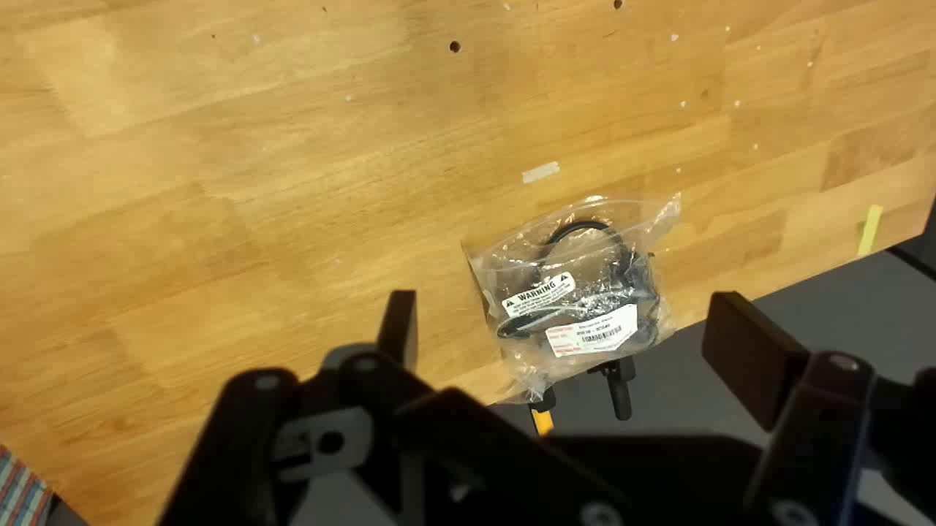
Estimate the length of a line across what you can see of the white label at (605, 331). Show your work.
Physical size ≈ 10.3 cm
Edges: (552, 348), (636, 322)
Size in pixels = √((636 − 552)² + (348 − 322)²) = 88 px
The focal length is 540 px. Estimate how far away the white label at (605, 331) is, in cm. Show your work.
Distance from the camera = focal length × physical size ÷ size in pixels = 540 × 10.3 ÷ 88 = 63.2 cm
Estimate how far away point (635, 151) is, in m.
0.573
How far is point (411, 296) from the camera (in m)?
0.147
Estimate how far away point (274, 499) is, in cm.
8.9
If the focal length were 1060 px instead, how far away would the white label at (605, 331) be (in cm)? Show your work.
Distance from the camera = focal length × physical size ÷ size in pixels = 1060 × 10.3 ÷ 88 = 124.1 cm
